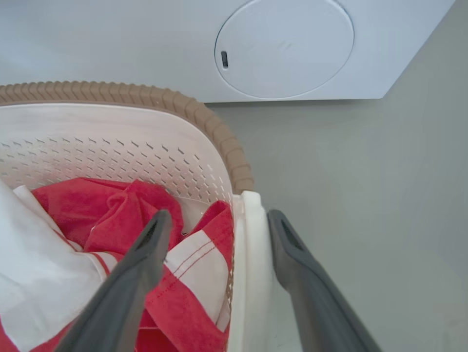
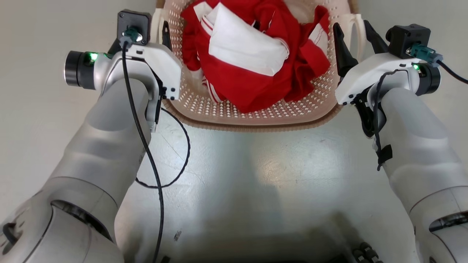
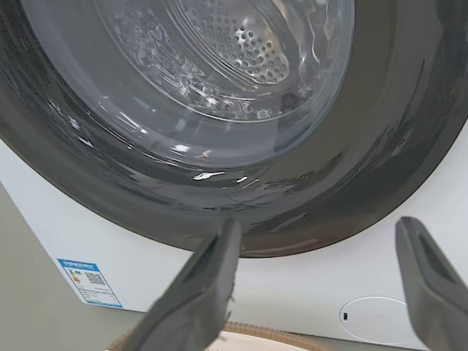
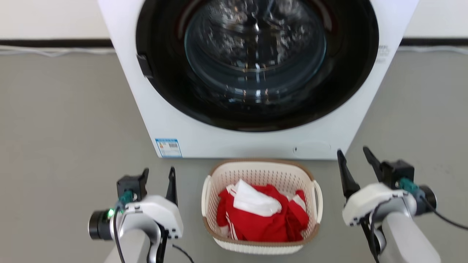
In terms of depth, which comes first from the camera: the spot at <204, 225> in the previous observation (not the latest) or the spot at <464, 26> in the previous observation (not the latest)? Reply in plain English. That would be the spot at <464, 26> in the previous observation (not the latest).
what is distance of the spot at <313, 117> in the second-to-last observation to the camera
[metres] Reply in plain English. About 0.361 m from the camera.
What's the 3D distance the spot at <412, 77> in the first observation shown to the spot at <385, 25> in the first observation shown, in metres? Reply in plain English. It's about 0.132 m.
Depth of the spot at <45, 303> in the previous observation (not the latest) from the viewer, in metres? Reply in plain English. Maybe 0.753 m.
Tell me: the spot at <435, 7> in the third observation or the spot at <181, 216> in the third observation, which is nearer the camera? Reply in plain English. The spot at <435, 7> in the third observation is nearer.
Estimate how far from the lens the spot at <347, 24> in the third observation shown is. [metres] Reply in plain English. Somewhere near 0.302 m.
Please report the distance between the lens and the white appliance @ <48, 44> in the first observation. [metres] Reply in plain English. Maybe 0.208 m.
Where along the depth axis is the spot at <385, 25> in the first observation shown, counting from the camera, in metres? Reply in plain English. Looks like 0.201 m.
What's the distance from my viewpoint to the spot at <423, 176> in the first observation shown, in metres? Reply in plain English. About 0.263 m from the camera.
